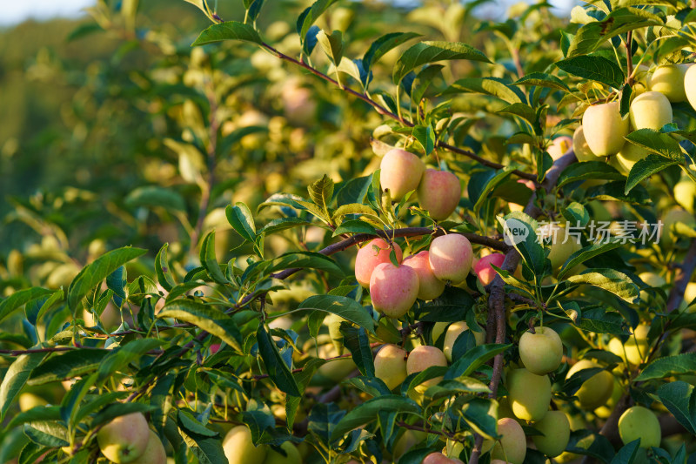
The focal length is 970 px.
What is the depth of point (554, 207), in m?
1.066
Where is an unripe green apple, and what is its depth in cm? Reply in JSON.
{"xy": [393, 289], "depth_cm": 93.1}
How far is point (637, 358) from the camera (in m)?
1.151
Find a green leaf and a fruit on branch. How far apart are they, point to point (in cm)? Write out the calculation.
Green leaf: pixel (433, 56), depth: about 105.1 cm
Fruit on branch: pixel (605, 128), depth: about 96.6 cm
Offset in the image plane: about 18.5 cm
Depth offset = 105.1 - 96.6 = 8.5 cm
Straight-line distance = sqrt(offset in the image plane^2 + depth offset^2) = sqrt(18.5^2 + 8.5^2) = 20.4 cm
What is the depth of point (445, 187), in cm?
101.5
